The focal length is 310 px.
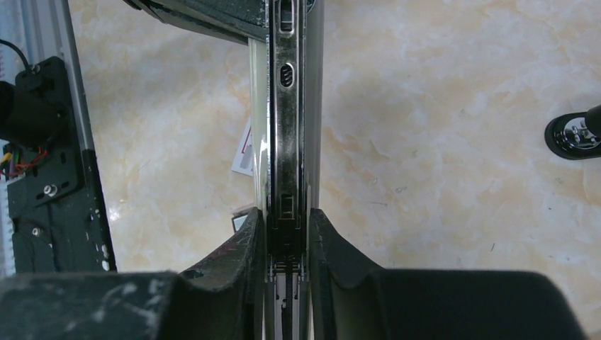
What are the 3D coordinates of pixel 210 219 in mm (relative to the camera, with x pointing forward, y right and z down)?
(323, -95, 50)

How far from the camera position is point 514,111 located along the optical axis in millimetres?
286

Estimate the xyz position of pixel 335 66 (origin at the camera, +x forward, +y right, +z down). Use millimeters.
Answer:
(333, 38, -114)

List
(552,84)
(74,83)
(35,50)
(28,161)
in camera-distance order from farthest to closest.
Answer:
(35,50)
(74,83)
(28,161)
(552,84)

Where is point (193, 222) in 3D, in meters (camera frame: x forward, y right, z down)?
(0.326, -0.115, 0.053)

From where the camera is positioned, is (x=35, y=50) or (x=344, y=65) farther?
(x=35, y=50)

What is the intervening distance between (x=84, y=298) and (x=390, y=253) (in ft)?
0.906

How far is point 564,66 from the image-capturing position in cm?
28.6

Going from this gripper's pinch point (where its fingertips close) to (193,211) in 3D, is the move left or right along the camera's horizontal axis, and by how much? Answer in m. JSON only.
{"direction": "left", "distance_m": 0.111}

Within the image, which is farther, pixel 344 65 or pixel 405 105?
pixel 344 65

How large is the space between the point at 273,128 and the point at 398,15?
0.295 metres

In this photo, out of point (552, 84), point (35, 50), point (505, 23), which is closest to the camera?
point (552, 84)

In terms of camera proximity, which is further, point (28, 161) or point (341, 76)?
point (28, 161)

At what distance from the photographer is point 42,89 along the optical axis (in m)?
0.401

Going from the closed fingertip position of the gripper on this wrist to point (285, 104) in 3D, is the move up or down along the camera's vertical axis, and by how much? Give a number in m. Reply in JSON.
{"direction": "up", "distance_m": 0.045}

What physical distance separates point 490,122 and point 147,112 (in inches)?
14.84

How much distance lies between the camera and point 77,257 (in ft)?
1.117

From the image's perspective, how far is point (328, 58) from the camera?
336mm

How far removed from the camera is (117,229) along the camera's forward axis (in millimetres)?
343

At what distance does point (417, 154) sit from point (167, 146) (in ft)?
0.898

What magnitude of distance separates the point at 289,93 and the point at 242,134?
235 mm

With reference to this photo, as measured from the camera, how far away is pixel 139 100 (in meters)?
0.377

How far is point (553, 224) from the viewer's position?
259 mm

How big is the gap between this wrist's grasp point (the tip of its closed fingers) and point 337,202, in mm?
156

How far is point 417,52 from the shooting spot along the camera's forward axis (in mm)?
318

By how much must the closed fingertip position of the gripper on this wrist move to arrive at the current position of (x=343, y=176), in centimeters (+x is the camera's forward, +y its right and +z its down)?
(15.6, 4.6, -1.7)

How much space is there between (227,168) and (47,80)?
0.292m
